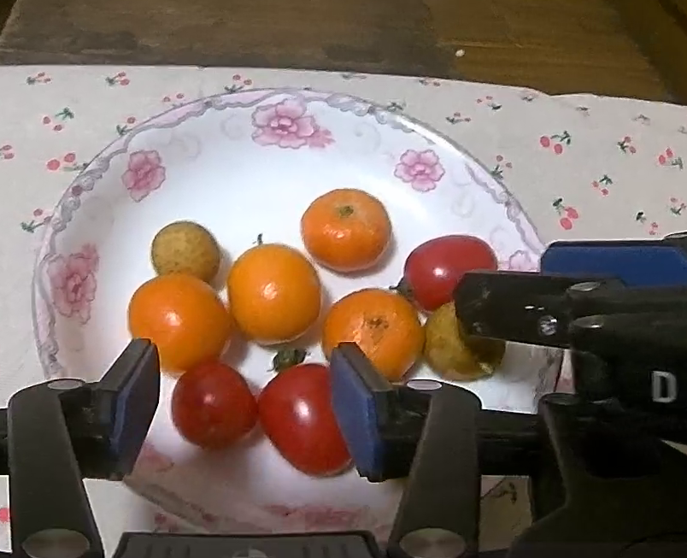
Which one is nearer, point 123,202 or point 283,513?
point 283,513

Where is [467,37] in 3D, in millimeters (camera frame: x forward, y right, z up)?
(846, 183, 333)

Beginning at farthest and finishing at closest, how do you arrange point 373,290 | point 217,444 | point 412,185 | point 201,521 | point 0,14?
point 0,14
point 412,185
point 373,290
point 217,444
point 201,521

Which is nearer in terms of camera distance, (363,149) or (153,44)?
(363,149)

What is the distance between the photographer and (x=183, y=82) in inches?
11.89

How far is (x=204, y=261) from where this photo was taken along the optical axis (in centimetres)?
22.3

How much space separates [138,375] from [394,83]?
246 millimetres

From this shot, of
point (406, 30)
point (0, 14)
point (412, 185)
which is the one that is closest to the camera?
point (412, 185)

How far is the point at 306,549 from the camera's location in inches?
2.53

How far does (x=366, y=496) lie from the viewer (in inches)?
7.86

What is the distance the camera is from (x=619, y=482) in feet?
0.247

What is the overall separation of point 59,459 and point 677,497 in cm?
8.1

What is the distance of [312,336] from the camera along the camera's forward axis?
0.232 meters

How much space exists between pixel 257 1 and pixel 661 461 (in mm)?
374

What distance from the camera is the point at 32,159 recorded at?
264 mm

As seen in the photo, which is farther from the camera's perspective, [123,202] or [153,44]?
[153,44]

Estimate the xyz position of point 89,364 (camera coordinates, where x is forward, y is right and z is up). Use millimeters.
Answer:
(197, -82, -29)

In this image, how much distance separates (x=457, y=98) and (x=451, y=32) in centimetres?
58.3

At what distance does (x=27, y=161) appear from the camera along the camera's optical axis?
0.860 feet

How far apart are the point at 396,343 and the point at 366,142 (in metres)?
0.102

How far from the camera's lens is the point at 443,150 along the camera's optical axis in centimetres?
26.7

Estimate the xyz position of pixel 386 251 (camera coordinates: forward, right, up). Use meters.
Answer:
(0.264, 0.018, 0.011)

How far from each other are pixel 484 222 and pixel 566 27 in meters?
0.811
